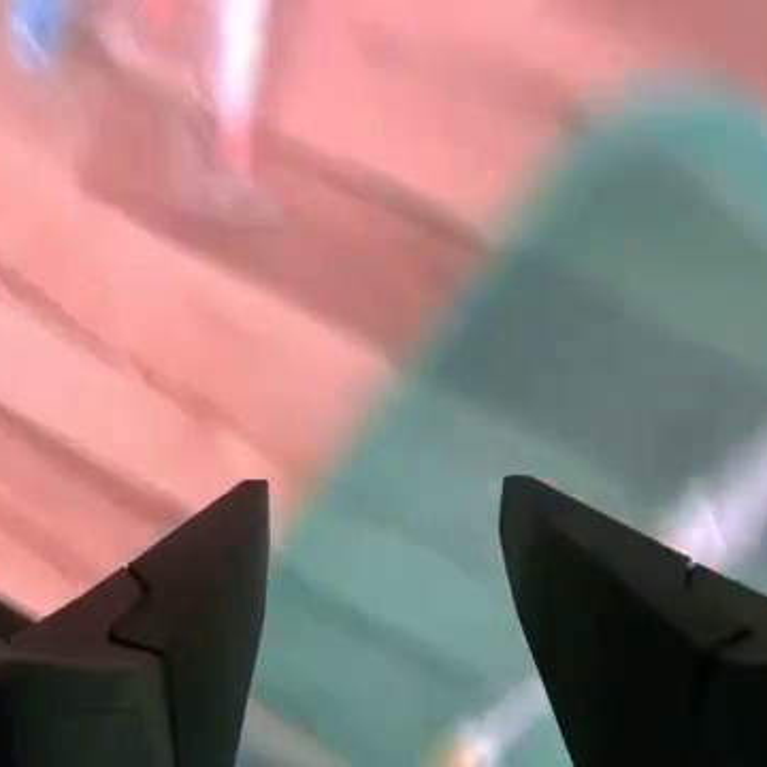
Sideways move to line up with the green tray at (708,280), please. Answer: Right 8.4 centimeters.
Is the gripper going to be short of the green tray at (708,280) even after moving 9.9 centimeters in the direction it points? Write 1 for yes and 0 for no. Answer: 0
